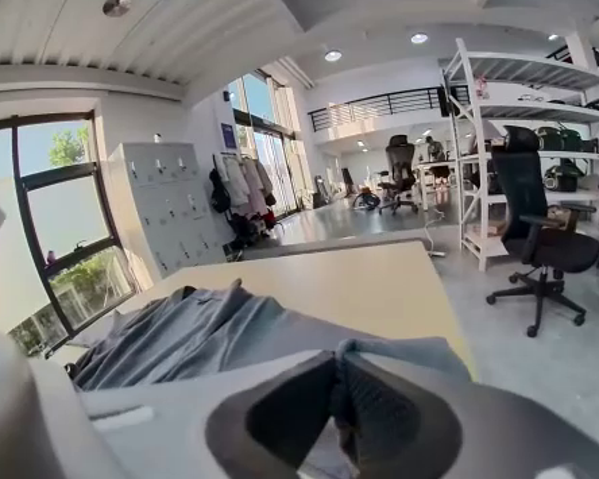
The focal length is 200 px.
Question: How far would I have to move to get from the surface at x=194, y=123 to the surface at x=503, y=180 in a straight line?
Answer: 375.5 cm

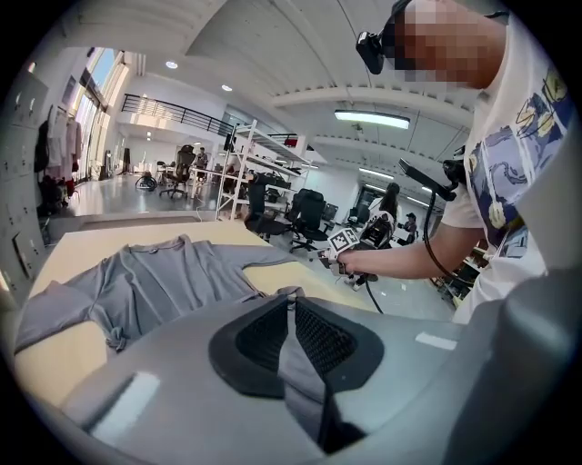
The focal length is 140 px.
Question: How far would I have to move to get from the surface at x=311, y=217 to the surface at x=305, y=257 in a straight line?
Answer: 77.2 cm

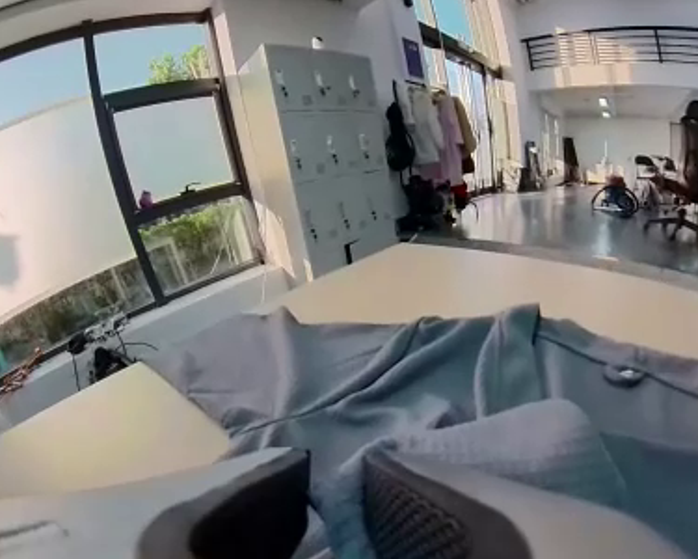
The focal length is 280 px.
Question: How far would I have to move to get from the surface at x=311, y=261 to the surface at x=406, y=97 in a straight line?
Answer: 192.1 cm

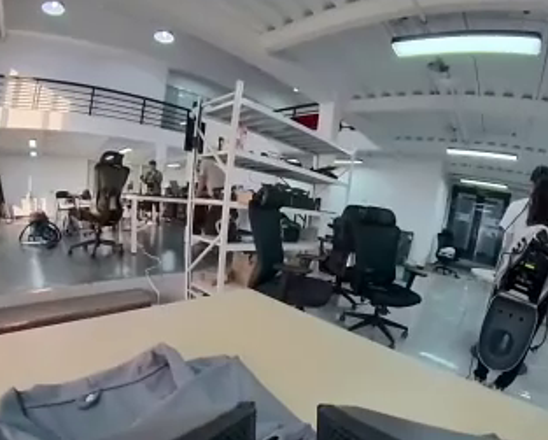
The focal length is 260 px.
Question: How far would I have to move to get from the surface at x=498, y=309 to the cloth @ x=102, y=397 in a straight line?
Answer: 186.3 cm

